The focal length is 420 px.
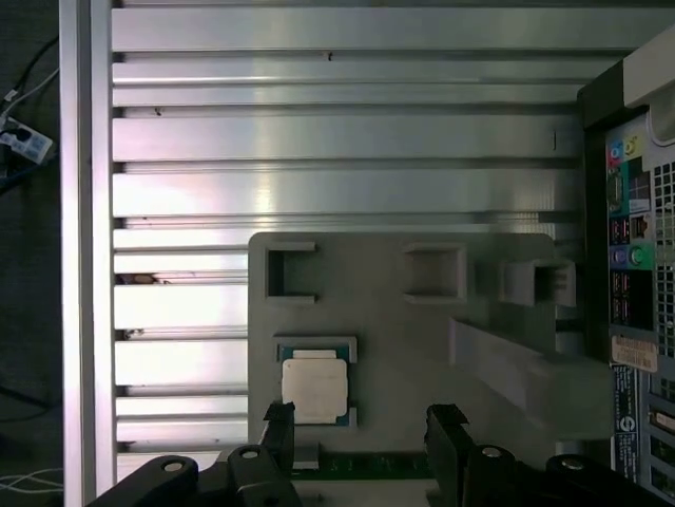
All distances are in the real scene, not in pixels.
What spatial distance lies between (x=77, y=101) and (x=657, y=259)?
1.291 feet

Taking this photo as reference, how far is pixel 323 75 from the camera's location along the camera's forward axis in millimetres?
299

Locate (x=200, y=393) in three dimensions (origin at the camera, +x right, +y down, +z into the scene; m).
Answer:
(-0.097, 0.096, 0.295)

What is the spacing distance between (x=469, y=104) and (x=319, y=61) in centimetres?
11.3

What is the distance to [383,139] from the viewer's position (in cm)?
29.9

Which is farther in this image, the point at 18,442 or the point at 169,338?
the point at 18,442

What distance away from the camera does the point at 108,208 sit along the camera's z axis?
11.57 inches

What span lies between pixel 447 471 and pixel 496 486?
0.074ft

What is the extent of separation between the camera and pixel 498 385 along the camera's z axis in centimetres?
21.1

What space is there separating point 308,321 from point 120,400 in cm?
14.6

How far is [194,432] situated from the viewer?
295mm

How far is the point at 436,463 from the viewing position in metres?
0.128

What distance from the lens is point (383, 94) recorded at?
30.0 centimetres

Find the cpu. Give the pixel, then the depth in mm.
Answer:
(314, 389), 275 mm

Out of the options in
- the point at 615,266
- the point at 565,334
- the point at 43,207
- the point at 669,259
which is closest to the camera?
the point at 669,259

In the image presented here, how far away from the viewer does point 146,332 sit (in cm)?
29.6

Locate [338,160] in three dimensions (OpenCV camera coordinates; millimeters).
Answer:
(0, -71, 299)

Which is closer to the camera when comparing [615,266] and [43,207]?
[615,266]
